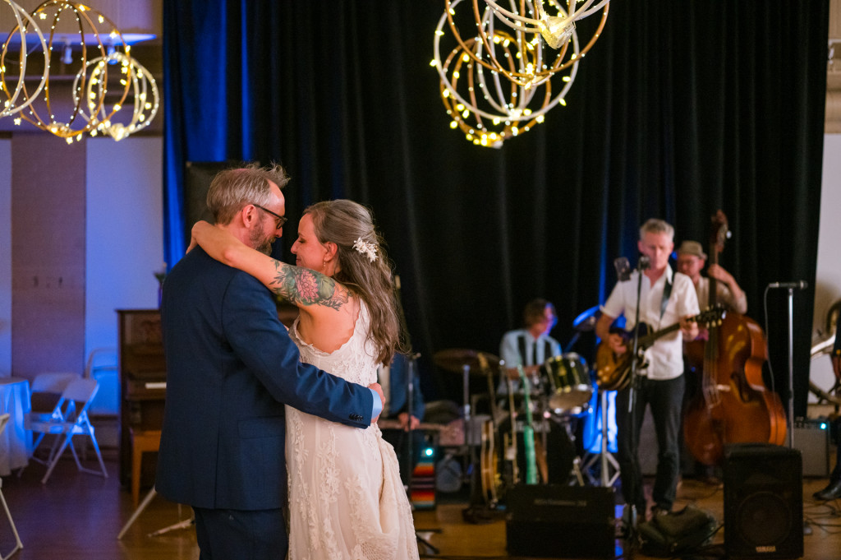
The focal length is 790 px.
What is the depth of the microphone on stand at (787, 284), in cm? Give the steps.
Endpoints: (767, 285), (807, 285)
Actual size ≈ 27.4 cm
Size in pixels = 807 − 767 = 40 px
Depth = focal length × actual size / size in pixels = 790 × 27.4 / 40 = 541.1 cm
